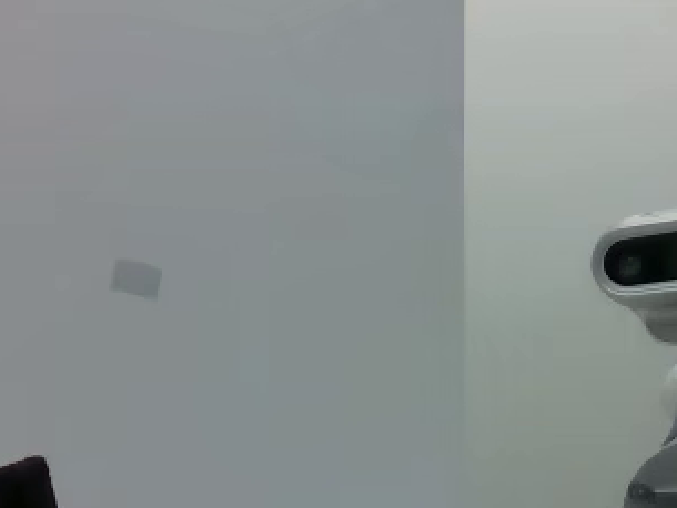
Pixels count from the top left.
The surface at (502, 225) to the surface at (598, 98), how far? Roughly 0.8 ft in a straight line.
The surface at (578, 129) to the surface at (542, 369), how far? Roughly 1.2 ft in a straight line.
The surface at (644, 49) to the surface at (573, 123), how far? Roughly 0.5 ft in a straight line.
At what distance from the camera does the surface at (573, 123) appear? 6.8 ft.
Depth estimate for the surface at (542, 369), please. Estimated at 6.7 ft.
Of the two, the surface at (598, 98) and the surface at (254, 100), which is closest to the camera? The surface at (254, 100), it seems.
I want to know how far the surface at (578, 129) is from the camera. Close to 6.8 ft.
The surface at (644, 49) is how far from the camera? It's 6.8 ft away.
